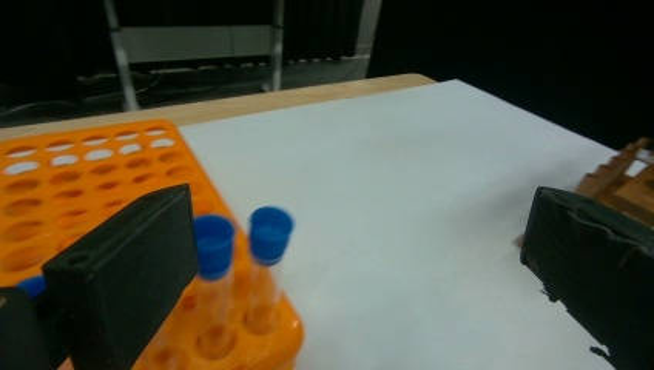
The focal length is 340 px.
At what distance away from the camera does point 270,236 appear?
11.9cm

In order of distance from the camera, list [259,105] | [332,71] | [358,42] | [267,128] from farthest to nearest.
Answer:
[358,42] > [332,71] > [259,105] > [267,128]

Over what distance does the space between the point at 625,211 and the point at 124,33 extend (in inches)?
68.18

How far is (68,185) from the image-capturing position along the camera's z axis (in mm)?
218

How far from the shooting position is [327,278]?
0.249 metres

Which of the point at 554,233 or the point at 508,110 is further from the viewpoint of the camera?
the point at 508,110

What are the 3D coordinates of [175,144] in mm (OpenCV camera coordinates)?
(-125, -34, 275)

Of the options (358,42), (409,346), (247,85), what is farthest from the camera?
(358,42)

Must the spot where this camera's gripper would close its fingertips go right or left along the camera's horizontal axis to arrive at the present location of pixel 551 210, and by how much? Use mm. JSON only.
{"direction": "right", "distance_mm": 41}

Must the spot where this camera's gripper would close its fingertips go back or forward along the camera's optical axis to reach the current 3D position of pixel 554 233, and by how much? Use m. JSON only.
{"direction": "back", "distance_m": 0.039}

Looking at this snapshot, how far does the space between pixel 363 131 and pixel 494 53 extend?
2.785 ft

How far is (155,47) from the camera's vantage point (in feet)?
4.978

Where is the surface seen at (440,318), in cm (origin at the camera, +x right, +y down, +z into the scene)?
(8.0, 9.3, 23.5)

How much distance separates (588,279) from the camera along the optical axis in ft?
0.218

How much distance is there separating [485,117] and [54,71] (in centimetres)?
161.3

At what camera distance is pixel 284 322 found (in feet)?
0.542

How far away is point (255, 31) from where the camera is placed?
1.724 meters

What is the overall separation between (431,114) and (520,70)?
2.188ft

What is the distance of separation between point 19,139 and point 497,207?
42.6 centimetres

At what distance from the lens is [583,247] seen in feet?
0.221

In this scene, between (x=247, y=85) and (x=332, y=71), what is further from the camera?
(x=332, y=71)

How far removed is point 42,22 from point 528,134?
161.3cm

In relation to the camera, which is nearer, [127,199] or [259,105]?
[127,199]

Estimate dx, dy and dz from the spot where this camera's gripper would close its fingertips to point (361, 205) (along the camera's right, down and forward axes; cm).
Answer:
(2.3, 1.2, 20.7)

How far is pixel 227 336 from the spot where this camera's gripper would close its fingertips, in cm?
8.6

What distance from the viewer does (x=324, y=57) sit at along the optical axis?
2.576 metres

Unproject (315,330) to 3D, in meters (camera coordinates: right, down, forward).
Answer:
(-0.008, 0.093, 0.215)
